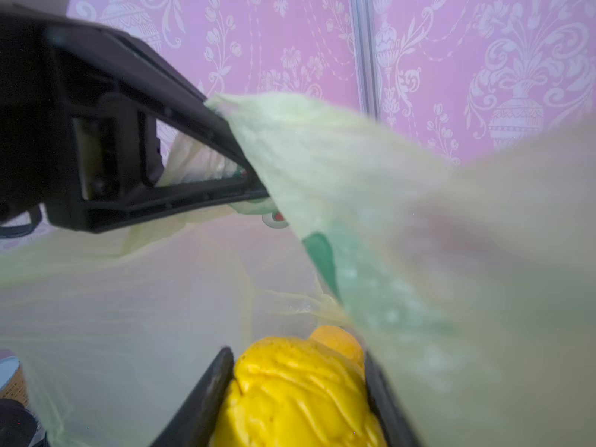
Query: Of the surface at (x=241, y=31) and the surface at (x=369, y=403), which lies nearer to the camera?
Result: The surface at (x=369, y=403), I think.
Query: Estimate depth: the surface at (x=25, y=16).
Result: Roughly 2.5 inches.
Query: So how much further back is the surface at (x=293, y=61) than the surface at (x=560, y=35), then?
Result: Roughly 7.4 inches farther from the camera.
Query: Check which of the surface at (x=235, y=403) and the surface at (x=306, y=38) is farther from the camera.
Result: The surface at (x=306, y=38) sits farther back.
